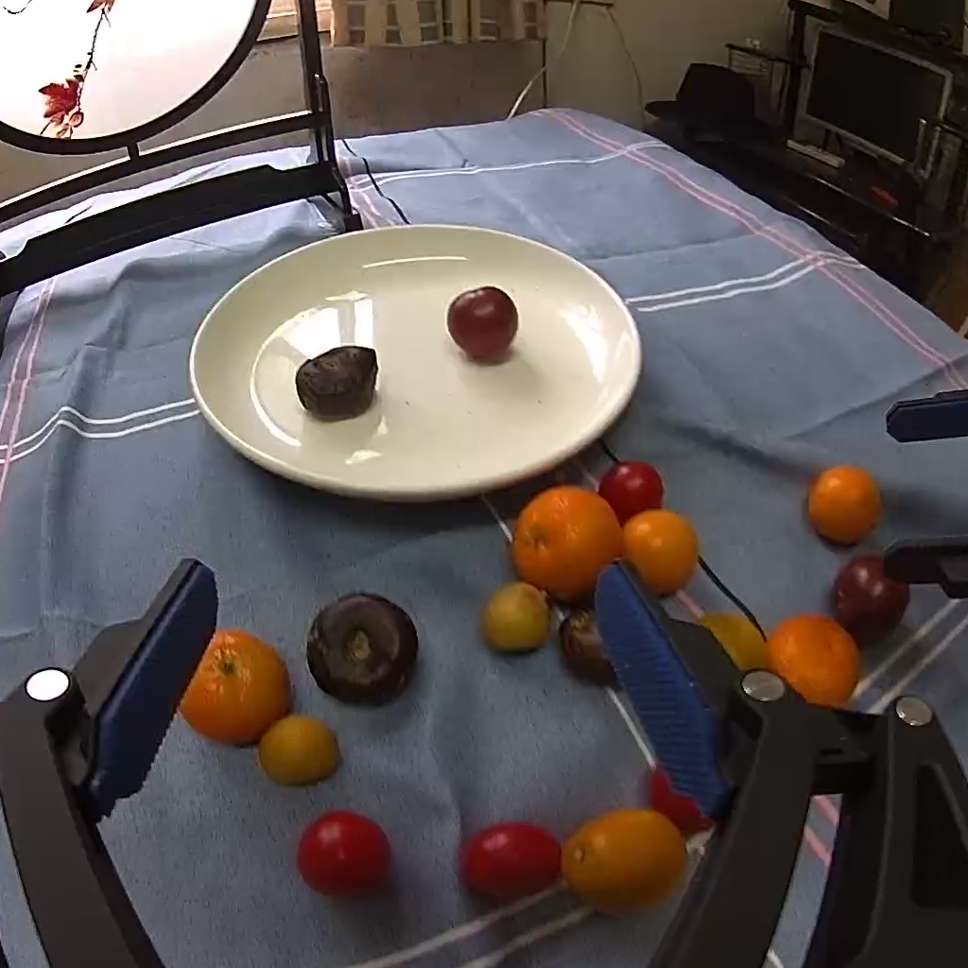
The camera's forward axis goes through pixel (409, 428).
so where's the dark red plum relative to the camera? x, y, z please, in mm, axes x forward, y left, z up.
(317, -43, 52)
